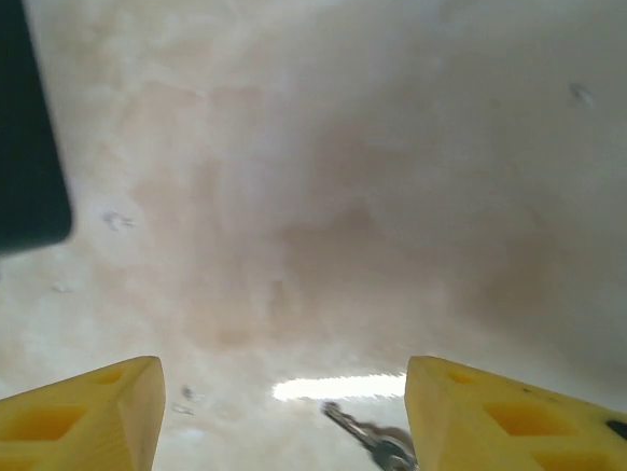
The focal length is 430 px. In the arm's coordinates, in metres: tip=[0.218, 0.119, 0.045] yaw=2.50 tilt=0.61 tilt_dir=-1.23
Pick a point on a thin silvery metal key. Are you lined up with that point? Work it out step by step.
Thin silvery metal key: pixel (368, 442)
Where the gripper would land, going straight down: (346, 323)
Gap right in the image ≈ 0.008 m
Gap up in the image ≈ -0.035 m
Image right, in the arm's axes = (cos(yaw), sin(yaw)) = (cos(2.50), sin(2.50)) = (-0.801, 0.598)
Image up, in the arm's axes = (-sin(yaw), cos(yaw)) = (-0.598, -0.801)
Move = gap right × image right + gap up × image up = 0.008 × (-0.801, 0.598) + (-0.035) × (-0.598, -0.801) = (0.015, 0.033) m
Target = tip + move = (0.218, 0.119) + (0.015, 0.033) = (0.233, 0.152) m
Length of the move = √(0.015² + 0.033²) = 0.036 m
Lined up (within 0.02 m)? 0.036 ≥ 0.02, so no
